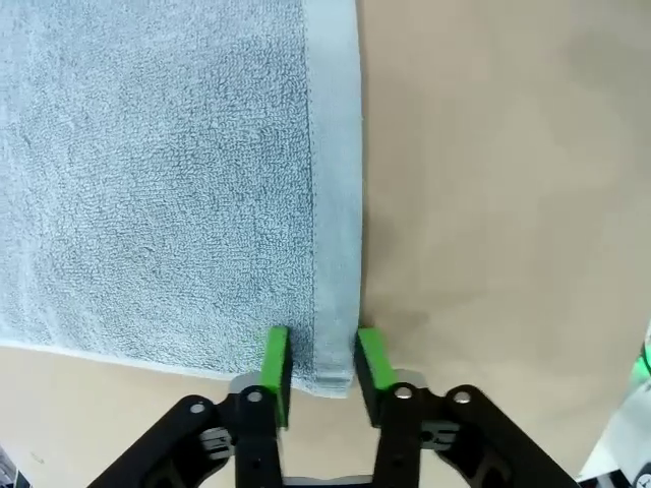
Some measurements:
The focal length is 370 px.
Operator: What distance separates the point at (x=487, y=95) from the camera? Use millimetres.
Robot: 115
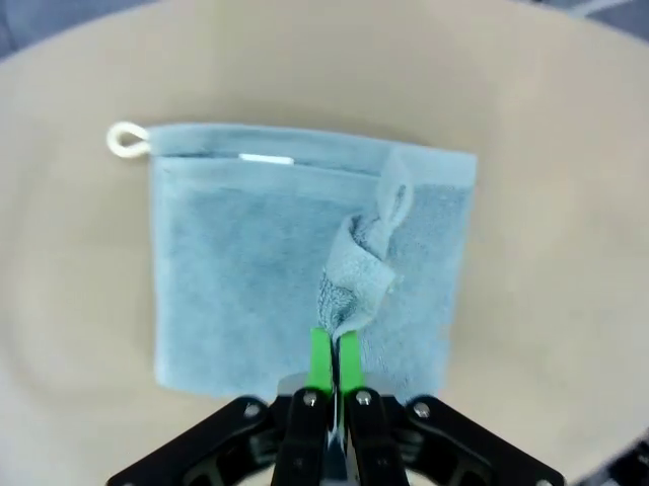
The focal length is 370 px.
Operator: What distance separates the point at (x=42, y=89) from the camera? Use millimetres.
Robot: 182
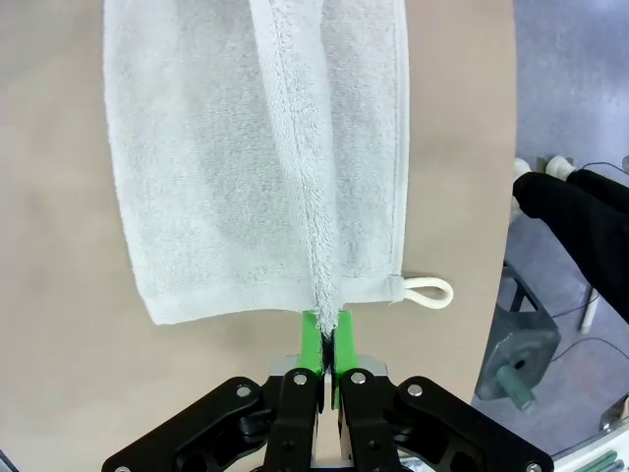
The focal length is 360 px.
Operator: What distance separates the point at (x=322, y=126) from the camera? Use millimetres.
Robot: 142
